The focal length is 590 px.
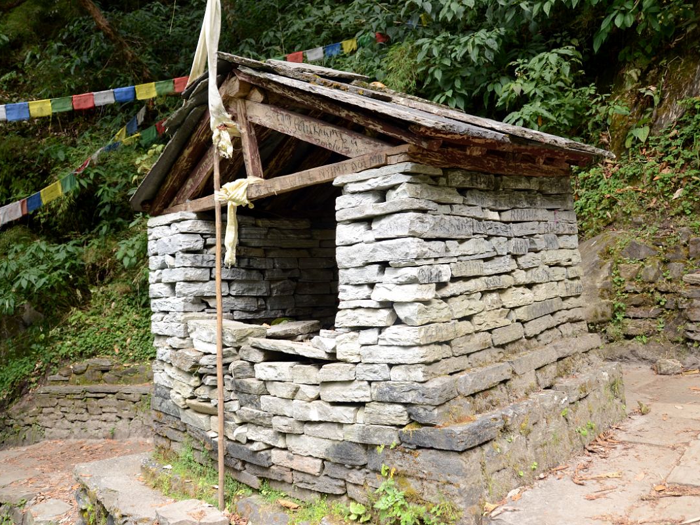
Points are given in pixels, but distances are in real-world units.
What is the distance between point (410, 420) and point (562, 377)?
1806 mm

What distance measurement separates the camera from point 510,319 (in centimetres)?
444

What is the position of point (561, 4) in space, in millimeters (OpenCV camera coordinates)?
(2731, -3328, 7608)

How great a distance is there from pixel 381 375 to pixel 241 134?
88.8 inches

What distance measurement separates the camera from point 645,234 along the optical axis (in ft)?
22.9

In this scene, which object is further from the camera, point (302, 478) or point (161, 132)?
point (161, 132)

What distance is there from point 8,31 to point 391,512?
12372mm

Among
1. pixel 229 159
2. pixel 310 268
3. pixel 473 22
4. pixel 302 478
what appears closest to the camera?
pixel 302 478

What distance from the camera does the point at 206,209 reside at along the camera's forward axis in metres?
5.29

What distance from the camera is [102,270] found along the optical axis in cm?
915

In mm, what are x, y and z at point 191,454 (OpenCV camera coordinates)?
(-1407, 1700, 5179)

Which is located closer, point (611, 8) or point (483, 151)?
point (483, 151)

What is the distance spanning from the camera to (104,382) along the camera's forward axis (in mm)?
8107

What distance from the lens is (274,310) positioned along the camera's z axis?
576cm

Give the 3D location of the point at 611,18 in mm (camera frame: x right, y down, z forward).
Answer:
(3002, -2803, 6795)

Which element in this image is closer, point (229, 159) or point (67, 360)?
point (229, 159)

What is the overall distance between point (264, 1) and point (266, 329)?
7.74 meters

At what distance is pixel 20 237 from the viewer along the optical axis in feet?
31.3

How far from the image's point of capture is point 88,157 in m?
8.90

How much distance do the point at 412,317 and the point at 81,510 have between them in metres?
3.90

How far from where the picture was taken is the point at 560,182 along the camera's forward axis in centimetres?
514

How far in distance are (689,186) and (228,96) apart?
550 centimetres

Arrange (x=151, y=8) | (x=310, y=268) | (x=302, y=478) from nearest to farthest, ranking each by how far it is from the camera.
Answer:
(x=302, y=478), (x=310, y=268), (x=151, y=8)
